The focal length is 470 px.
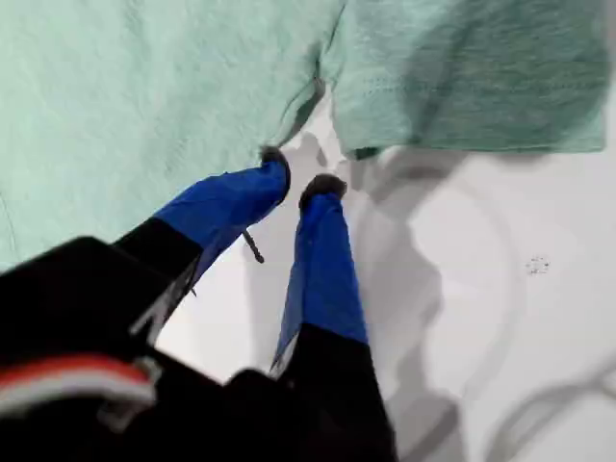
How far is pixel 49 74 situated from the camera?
0.724 ft

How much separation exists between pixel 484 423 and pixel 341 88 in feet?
0.409

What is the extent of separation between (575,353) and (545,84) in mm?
82

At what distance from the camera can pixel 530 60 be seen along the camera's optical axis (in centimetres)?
13.9

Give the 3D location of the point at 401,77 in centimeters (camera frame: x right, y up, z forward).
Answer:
(3.1, 4.9, 15.2)

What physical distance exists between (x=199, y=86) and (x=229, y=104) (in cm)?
1.4

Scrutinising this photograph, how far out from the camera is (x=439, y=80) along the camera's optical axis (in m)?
0.149

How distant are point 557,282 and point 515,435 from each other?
54 mm

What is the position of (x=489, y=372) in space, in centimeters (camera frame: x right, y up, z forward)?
(6.2, -4.7, 15.9)

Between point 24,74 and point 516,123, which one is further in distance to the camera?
point 24,74

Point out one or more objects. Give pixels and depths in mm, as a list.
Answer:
- sleeve (461, 76): 147 mm

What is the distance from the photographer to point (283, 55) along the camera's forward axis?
0.169 meters

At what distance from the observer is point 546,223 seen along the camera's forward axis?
0.145 metres

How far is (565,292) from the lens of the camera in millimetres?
146

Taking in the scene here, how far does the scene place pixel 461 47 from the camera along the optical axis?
0.144 metres

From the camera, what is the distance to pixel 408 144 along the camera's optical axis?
156 mm
